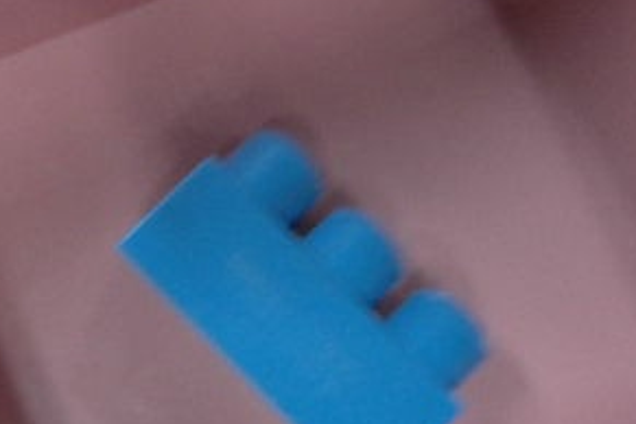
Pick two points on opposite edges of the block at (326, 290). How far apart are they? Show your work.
True size ≈ 5.5 cm
Opposite edges: (242, 375), (383, 235)
Size in the image = √((383 − 242)² + (375 − 235)²) = 199 px
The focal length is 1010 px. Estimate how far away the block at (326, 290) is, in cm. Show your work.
Depth = focal length × true size ÷ size in the image = 1010 × 5.5 ÷ 199 = 27.9 cm
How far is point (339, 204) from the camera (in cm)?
31.2
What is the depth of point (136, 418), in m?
0.306
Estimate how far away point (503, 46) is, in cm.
31.8
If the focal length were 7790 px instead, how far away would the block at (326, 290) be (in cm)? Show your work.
Depth = focal length × true size ÷ size in the image = 7790 × 5.5 ÷ 199 = 215.3 cm
